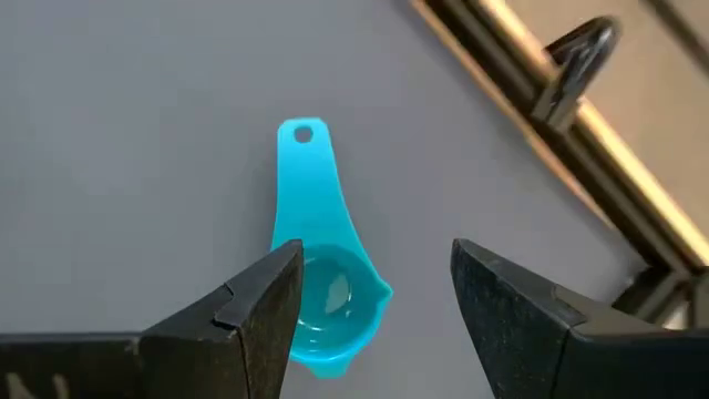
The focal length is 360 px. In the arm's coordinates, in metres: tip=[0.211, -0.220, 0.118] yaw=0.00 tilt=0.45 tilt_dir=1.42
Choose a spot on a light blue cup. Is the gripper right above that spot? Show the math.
Light blue cup: pixel (321, 276)
Going straight down, the gripper lands at: (359, 249)
Error right in the picture ≈ -0.020 m
Error up in the picture ≈ -0.016 m
Picture right, in the arm's axes = (cos(yaw), sin(yaw)) = (cos(0.00), sin(0.00)) = (1.000, 0.000)
Picture up, in the arm's axes = (-sin(yaw), cos(yaw)) = (0.000, 1.000)
Move = error right × picture right + error up × picture up = -0.020 × (1.000, 0.000) + (-0.016) × (0.000, 1.000) = (-0.020, -0.016) m
New position = tip + move = (0.211, -0.220) + (-0.020, -0.016) = (0.191, -0.236) m
Distance to move = √((-0.020)² + (-0.016)²) = 0.026 m
Lined up (within 0.02 m)? 0.026 ≥ 0.02, so no
